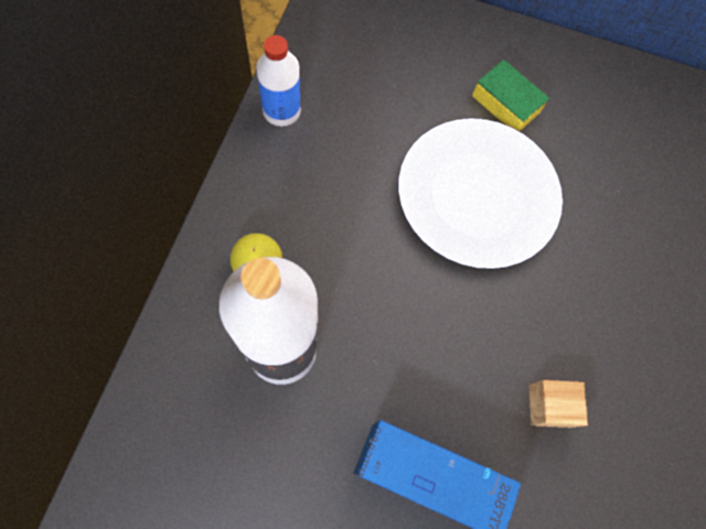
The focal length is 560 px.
Query: For this image, determine the depth of the block at (557,403).
[A] 449 millimeters
[B] 675 millimeters
Result: B
Query: Which is more close to camera, the spot at (447,234) or the bottle at (271,317)?
[A] the bottle at (271,317)
[B] the spot at (447,234)
Result: A
Query: What distance is the sponge at (510,96) from the camera at?
[A] 1287 millimeters
[B] 833 millimeters
[C] 3067 millimeters
[D] 1987 millimeters
Result: B
Query: Depth reading at the spot at (542,272)?
[A] 784 millimeters
[B] 1488 millimeters
Result: A
Query: Depth reading at the spot at (484,202)?
[A] 1440 millimeters
[B] 456 millimeters
[C] 2557 millimeters
[D] 810 millimeters
Result: D
